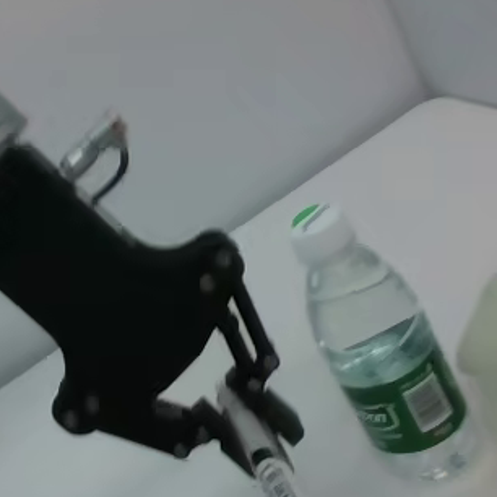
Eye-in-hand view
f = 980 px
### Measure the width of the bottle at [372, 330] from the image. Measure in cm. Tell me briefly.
The real width of the bottle at [372, 330] is roughly 5.7 cm.

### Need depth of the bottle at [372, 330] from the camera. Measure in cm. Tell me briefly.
The camera sees the bottle at [372, 330] at a depth of 52.4 cm.

